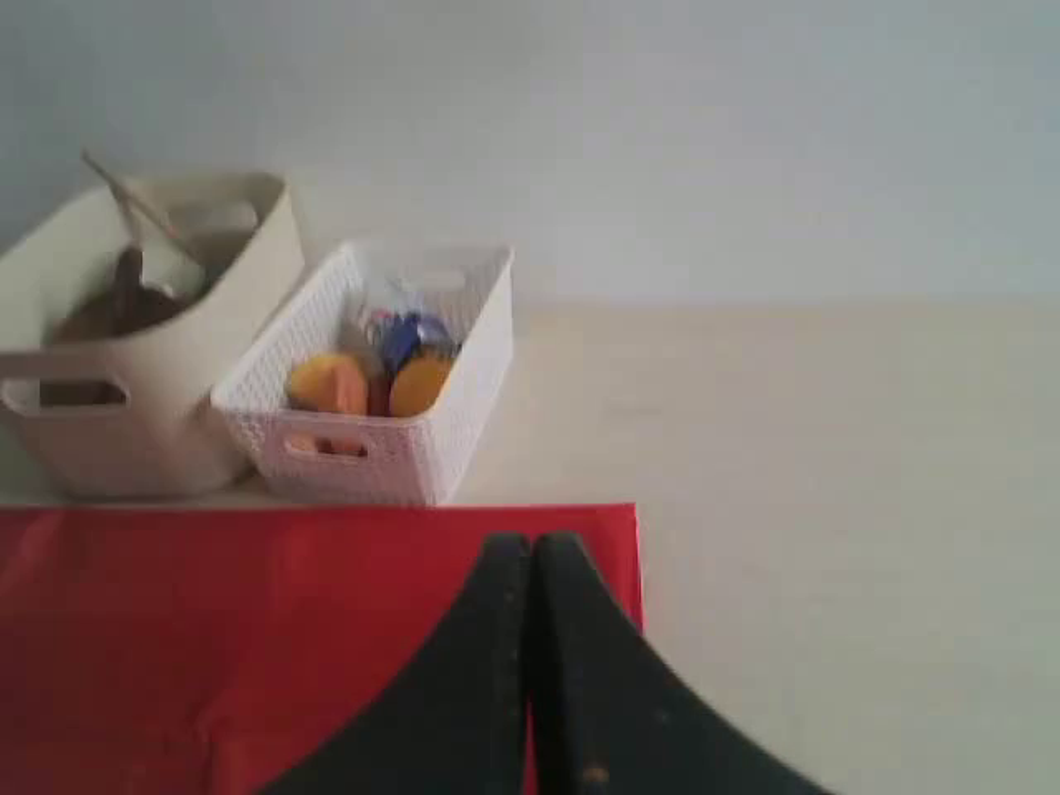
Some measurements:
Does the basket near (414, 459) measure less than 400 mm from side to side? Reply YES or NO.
YES

